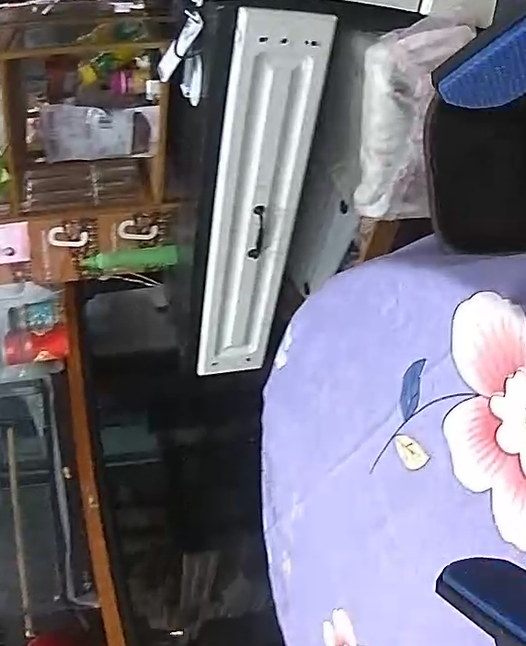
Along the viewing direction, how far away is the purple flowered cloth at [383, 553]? 48.8 centimetres
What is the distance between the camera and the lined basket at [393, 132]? 87.8 centimetres
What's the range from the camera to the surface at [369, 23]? 79.7 centimetres
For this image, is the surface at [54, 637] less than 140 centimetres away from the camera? Yep
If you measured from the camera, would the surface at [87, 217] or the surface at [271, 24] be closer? The surface at [271, 24]
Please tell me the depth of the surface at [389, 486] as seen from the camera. 46.6 centimetres
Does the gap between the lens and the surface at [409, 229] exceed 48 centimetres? Yep
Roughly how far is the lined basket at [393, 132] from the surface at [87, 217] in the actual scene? 67.2 centimetres
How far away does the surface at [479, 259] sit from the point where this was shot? 37.3 centimetres
